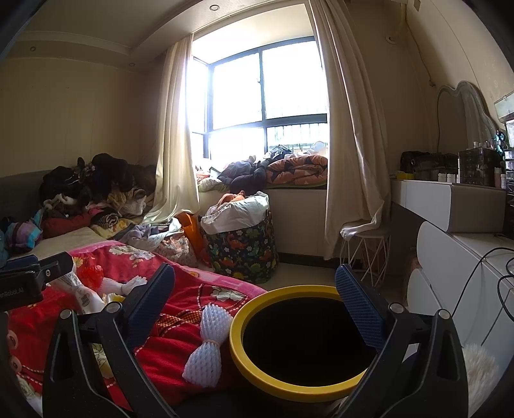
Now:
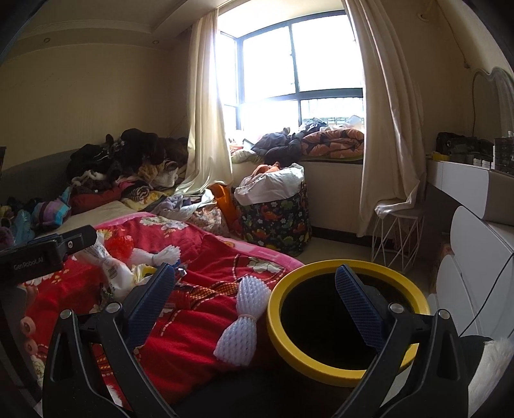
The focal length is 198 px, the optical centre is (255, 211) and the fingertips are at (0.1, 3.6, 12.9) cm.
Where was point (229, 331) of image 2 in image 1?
[194, 355]
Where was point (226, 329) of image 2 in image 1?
[192, 353]
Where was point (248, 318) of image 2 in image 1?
[211, 343]
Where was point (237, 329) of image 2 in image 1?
[202, 354]
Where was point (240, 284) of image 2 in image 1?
[203, 312]
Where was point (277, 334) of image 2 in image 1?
[240, 359]
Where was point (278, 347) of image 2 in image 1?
[243, 371]
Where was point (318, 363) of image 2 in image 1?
[286, 384]
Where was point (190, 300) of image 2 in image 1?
[158, 328]
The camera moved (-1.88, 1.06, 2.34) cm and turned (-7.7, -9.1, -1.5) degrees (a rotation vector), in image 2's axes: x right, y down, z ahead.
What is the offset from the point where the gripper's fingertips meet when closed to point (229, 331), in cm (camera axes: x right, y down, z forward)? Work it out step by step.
Same point in image 1: (194, 355)
Lens distortion: too large to triangulate
Depth ≈ 22.6 cm
Right of the camera ≈ -3.5 cm
Down from the camera ≈ 16.0 cm
Offset = (right, down, depth) - fingertips = (-3.5, 16.0, 22.6) - (0.1, 3.6, 12.9) = (-3.6, 12.4, 9.7) cm
If I closed now, would that point be between the fingertips? no
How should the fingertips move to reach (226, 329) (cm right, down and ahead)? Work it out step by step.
Same point in image 1: (192, 353)
Lens distortion: too large to triangulate
Depth ≈ 23.3 cm
Right of the camera ≈ -4.0 cm
Down from the camera ≈ 16.2 cm
Offset = (right, down, depth) - fingertips = (-4.0, 16.2, 23.3) - (0.1, 3.6, 12.9) = (-4.1, 12.6, 10.4) cm
If I closed now, would that point be between the fingertips? no
